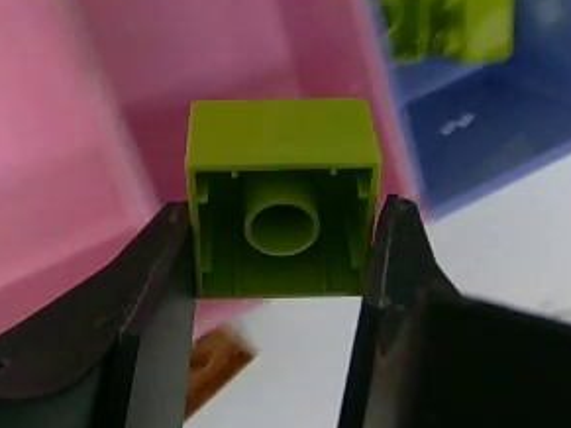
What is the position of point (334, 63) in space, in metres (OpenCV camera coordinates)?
(0.015, -0.046, 0.233)

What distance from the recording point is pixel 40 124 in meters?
0.249

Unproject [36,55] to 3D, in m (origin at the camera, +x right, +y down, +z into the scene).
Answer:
(-0.080, -0.050, 0.240)

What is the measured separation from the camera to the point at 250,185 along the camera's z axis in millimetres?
135

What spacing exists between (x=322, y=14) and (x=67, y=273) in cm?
12.7

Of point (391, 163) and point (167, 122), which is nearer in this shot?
point (391, 163)

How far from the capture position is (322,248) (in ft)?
0.476

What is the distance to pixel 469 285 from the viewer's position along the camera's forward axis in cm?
34.3

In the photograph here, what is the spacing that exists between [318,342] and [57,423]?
0.266 meters

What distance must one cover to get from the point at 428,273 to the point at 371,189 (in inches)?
1.09

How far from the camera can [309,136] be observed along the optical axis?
133mm

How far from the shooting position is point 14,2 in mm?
232

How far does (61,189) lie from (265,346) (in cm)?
10.7

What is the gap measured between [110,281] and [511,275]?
0.901 ft

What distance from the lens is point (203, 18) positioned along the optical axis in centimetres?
25.5

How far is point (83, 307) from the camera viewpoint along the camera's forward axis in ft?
0.315

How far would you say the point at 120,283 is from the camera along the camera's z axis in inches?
4.14

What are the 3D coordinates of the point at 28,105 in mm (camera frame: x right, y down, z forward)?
(-83, -35, 245)

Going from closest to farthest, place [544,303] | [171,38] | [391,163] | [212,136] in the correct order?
1. [212,136]
2. [391,163]
3. [171,38]
4. [544,303]

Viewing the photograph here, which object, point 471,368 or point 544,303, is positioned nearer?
point 471,368

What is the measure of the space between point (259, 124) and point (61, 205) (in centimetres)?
14.5

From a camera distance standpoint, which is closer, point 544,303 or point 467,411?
point 467,411

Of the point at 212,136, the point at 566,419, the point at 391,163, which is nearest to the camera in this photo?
the point at 566,419
